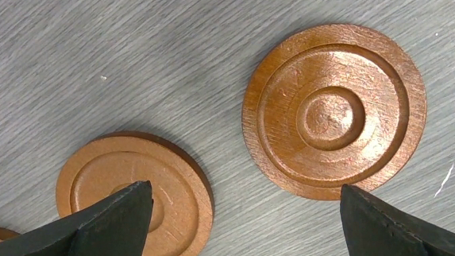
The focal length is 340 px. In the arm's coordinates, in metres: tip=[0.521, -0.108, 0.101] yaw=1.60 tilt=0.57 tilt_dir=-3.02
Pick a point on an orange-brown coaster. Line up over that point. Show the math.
Orange-brown coaster: pixel (125, 157)
Spot straight below the gripper: (253, 143)
Offset right in the picture ≈ -0.083 m
Offset up in the picture ≈ -0.012 m
Picture right, in the arm's axes = (cos(yaw), sin(yaw)) = (cos(1.60), sin(1.60)) = (-0.029, 1.000)
Picture up, in the arm's axes = (-sin(yaw), cos(yaw)) = (-1.000, -0.029)
Move = offset right · picture right + offset up · picture up = -0.083 · (-0.029, 1.000) + (-0.012) · (-1.000, -0.029) = (0.014, -0.083) m
Goal = tip + move = (0.521, -0.108) + (0.014, -0.083) = (0.535, -0.191) m
Length of the move = √(0.014² + (-0.083)²) = 0.084 m
Already lined up (within 0.02 m)? 0.084 ≥ 0.02, so no
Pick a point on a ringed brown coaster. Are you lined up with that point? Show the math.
Ringed brown coaster: pixel (333, 114)
Spot straight below the gripper: (253, 143)
Offset right in the picture ≈ 0.050 m
Offset up in the picture ≈ 0.019 m
Picture right, in the arm's axes = (cos(yaw), sin(yaw)) = (cos(1.60), sin(1.60)) = (-0.029, 1.000)
Picture up, in the arm's axes = (-sin(yaw), cos(yaw)) = (-1.000, -0.029)
Move = offset right · picture right + offset up · picture up = 0.050 · (-0.029, 1.000) + 0.019 · (-1.000, -0.029) = (-0.020, 0.049) m
Goal = tip + move = (0.521, -0.108) + (-0.020, 0.049) = (0.501, -0.059) m
Length of the move = √((-0.020)² + 0.049²) = 0.053 m
Lined up (within 0.02 m)? 0.053 ≥ 0.02, so no
